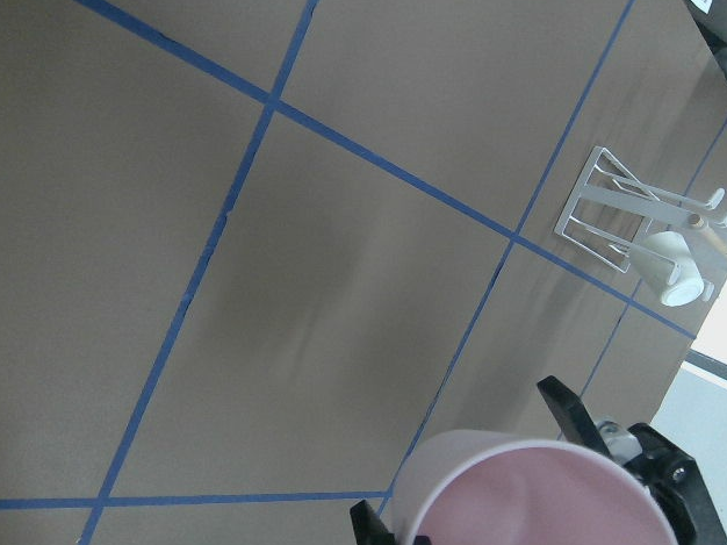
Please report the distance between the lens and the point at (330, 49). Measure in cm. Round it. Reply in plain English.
That's 47 centimeters.
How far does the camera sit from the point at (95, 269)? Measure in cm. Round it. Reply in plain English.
Estimated at 42 centimeters.
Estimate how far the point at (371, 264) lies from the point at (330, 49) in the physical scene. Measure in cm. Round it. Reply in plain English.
Estimated: 22 centimeters.
